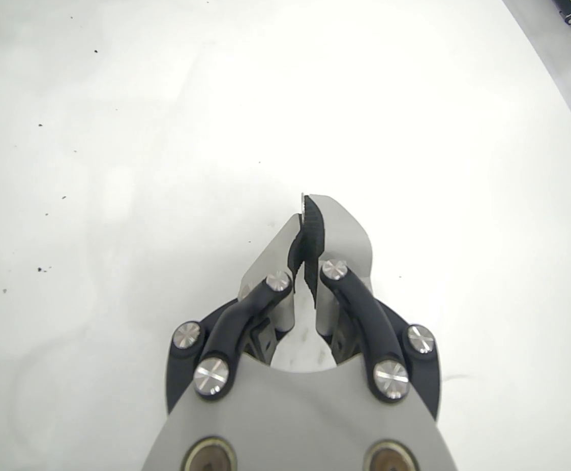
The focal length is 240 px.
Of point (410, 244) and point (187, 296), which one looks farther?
point (410, 244)

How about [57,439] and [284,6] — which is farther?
[284,6]

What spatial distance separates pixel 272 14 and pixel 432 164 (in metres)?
0.164

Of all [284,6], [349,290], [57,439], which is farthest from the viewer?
[284,6]

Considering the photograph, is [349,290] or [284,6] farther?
[284,6]

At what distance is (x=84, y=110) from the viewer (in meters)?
0.133

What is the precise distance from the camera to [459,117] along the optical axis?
0.595 feet

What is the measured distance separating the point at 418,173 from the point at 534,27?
2391 mm

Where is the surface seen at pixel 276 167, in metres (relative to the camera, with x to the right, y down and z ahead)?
(-0.005, -0.043, 0.148)

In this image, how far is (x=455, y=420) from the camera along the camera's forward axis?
0.154 metres

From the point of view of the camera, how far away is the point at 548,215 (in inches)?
7.44

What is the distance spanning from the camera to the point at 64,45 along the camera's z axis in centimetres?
13.3

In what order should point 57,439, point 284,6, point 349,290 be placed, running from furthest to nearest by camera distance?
point 284,6 → point 57,439 → point 349,290

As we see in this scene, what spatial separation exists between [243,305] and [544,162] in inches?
11.43

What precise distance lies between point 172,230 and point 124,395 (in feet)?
0.283

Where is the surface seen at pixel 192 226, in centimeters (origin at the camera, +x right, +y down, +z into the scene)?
(-5.2, -0.5, 13.6)

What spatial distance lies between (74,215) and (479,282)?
10.23 inches

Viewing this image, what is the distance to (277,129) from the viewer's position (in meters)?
0.151

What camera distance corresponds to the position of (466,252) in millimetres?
167

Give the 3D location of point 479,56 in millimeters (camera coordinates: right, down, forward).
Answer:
(184, -168, 197)

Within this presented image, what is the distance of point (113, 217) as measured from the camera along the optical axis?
131 mm

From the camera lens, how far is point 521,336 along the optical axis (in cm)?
17.0

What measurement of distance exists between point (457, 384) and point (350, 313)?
0.471 ft
